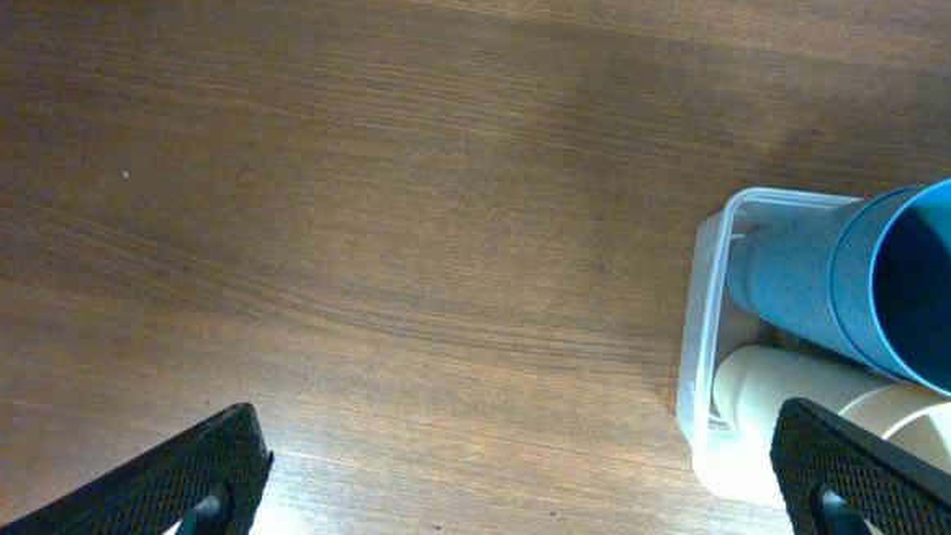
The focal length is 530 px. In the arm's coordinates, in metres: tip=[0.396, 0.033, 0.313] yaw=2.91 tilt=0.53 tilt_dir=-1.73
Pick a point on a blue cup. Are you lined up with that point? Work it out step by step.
Blue cup: pixel (901, 278)
Going straight down, the gripper lands at: (541, 316)
Offset right in the image: about 0.204 m
Offset up in the image: about 0.031 m
Image right, in the arm's axes = (cos(yaw), sin(yaw)) = (cos(2.91), sin(2.91)) = (-0.973, 0.230)
Image up, in the arm's axes = (-sin(yaw), cos(yaw)) = (-0.230, -0.973)
Move = offset right * image right + offset up * image up = 0.204 * (-0.973, 0.230) + 0.031 * (-0.230, -0.973) = (-0.206, 0.017) m
Goal = tip + move = (0.396, 0.033) + (-0.206, 0.017) = (0.190, 0.050) m
Distance to move = sqrt((-0.206)^2 + 0.017^2) = 0.207 m
Lined up (within 0.02 m)? 0.207 >= 0.02, so no
